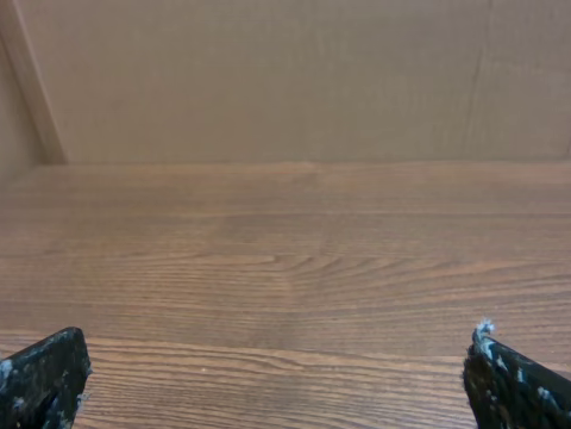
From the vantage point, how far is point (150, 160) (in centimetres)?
67.4

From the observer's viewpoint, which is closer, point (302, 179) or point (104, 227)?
point (104, 227)

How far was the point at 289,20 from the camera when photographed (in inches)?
20.97

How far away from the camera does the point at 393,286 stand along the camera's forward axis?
0.359m

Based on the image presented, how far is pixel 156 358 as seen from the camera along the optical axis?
0.307 meters

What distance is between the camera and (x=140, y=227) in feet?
1.593

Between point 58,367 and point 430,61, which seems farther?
point 430,61

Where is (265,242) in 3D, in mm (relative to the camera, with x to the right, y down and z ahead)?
(-22, 31, 437)

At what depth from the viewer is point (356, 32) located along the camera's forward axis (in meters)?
0.529

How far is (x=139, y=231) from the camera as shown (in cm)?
47.7

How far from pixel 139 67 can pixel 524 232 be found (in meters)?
0.571

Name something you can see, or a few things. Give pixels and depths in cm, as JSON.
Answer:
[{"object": "cardboard wall", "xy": [305, 76], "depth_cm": 56.8}]

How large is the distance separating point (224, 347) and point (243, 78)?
0.412 metres

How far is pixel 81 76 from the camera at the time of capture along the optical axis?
0.615 meters

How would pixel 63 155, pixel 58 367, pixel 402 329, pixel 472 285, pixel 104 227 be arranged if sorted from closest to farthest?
pixel 58 367
pixel 402 329
pixel 472 285
pixel 104 227
pixel 63 155

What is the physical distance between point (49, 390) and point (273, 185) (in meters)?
0.489

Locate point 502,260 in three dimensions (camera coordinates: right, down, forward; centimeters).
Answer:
(21.4, 4.5, 38.1)

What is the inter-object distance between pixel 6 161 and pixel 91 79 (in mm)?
207
